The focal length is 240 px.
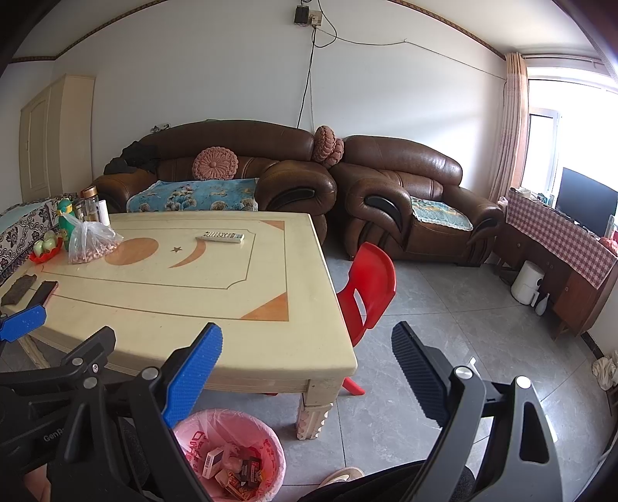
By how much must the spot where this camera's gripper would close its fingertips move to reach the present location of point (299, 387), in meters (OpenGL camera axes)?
(-0.013, -0.211, -0.289)

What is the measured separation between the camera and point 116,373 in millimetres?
665

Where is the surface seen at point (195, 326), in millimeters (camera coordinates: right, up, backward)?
(-216, -128, -417)

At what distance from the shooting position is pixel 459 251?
1.629 meters

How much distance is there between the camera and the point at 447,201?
6.188ft

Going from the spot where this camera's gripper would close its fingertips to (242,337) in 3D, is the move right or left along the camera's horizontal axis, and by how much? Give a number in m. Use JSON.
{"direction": "left", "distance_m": 0.119}

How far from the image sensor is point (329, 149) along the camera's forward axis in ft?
5.914

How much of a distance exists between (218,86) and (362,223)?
180.3cm

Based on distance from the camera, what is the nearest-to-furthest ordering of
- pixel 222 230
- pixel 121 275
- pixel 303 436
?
pixel 121 275
pixel 303 436
pixel 222 230

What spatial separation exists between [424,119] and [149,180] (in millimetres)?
2635

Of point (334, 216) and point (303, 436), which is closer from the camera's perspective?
point (303, 436)

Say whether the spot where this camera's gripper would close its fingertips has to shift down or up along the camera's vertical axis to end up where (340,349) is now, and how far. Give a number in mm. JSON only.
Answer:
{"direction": "down", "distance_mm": 126}

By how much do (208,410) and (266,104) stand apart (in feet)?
7.283

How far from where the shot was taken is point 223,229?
0.825 meters

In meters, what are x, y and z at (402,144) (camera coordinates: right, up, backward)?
(0.884, 1.064, -1.856)

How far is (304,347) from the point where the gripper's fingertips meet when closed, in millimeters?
306

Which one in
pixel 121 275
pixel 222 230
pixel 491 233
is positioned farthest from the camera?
pixel 491 233

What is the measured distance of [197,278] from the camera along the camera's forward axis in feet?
1.807

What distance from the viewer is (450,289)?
1.446 m

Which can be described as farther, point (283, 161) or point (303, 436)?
point (283, 161)

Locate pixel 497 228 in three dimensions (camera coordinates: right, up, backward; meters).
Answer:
(1.681, 0.282, -1.566)

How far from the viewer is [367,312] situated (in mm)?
686

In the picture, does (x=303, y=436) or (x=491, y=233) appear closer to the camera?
(x=303, y=436)

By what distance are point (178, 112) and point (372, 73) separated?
189.1 cm

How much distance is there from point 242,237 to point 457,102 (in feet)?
8.872

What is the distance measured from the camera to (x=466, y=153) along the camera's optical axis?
2.057 m

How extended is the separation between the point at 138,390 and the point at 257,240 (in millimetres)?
725
